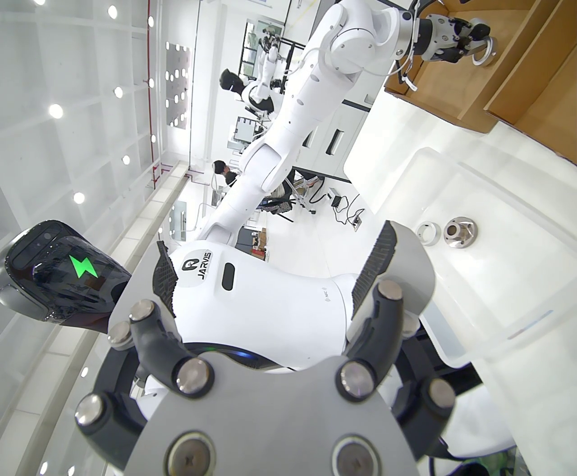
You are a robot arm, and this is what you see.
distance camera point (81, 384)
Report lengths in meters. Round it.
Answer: about 3.32 meters
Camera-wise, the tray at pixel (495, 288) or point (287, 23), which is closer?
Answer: the tray at pixel (495, 288)
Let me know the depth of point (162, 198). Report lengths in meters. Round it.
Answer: about 5.42 meters
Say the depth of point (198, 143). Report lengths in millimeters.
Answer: about 5664 millimeters
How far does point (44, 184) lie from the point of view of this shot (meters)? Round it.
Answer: about 2.92 meters
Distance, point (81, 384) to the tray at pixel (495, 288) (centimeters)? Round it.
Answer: about 527 centimeters
